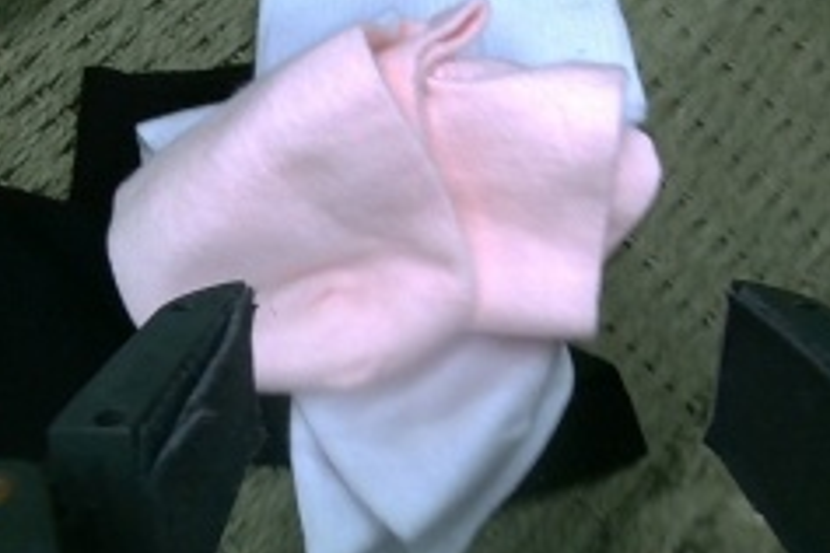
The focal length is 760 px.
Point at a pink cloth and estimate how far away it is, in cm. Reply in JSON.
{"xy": [415, 187], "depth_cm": 17.4}
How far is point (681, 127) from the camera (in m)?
0.256
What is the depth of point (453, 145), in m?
0.179
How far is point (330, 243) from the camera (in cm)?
18.0
